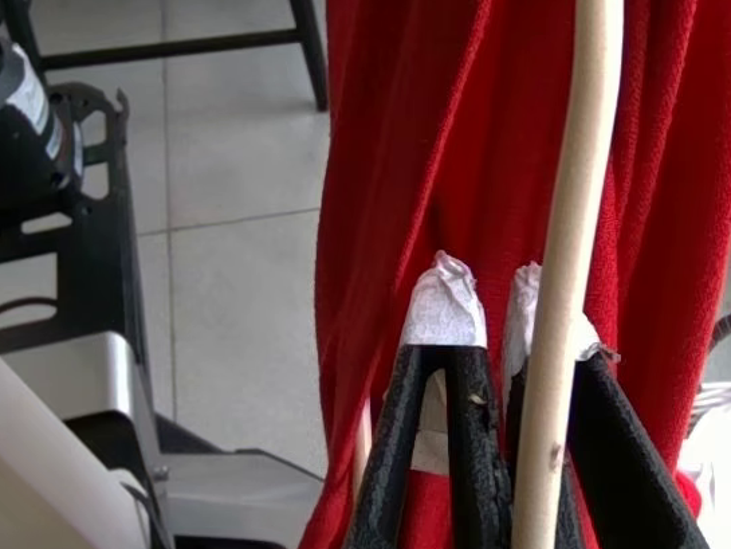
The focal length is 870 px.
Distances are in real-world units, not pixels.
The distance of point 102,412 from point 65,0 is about 1272 millimetres.
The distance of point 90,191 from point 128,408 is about 184 millimetres.
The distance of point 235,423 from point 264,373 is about 75 millimetres.
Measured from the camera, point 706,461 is 605 millimetres away.
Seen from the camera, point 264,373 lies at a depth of 1087 millimetres.
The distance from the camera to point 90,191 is 609 millimetres.
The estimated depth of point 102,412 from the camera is 487 millimetres.
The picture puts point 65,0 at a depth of 1570 millimetres.
